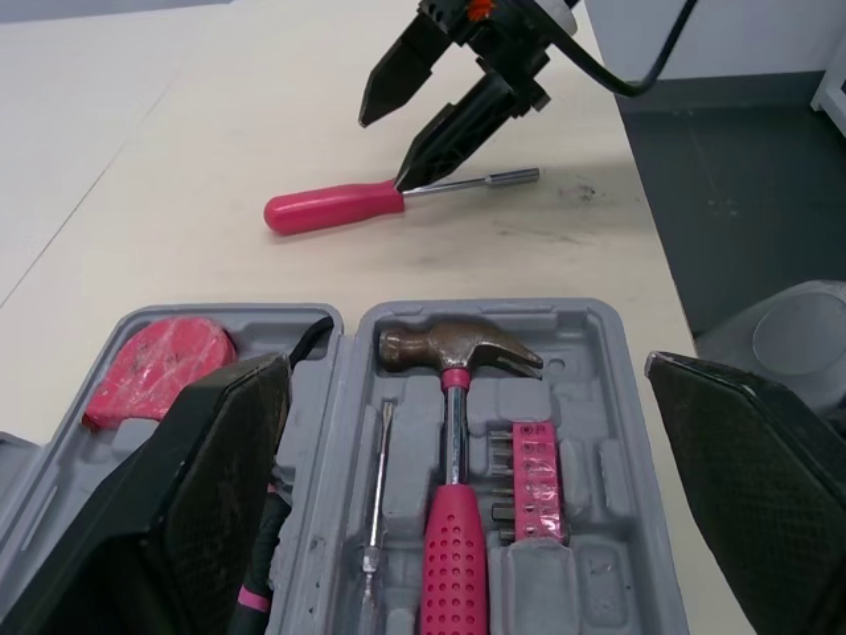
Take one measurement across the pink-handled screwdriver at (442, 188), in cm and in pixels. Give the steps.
Real size: about 17.3 cm
Edges: (265, 218), (538, 172)
Size in pixels = sqrt((538 - 265)^2 + (218 - 172)^2) = 277 px
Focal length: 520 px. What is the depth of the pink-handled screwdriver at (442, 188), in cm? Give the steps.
Depth = focal length * real size / size in pixels = 520 * 17.3 / 277 = 32.5 cm
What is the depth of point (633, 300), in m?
0.262
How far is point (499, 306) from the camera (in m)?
0.245
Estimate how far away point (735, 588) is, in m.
0.075
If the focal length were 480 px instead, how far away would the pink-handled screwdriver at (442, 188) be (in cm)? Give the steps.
Depth = focal length * real size / size in pixels = 480 * 17.3 / 277 = 30.0 cm
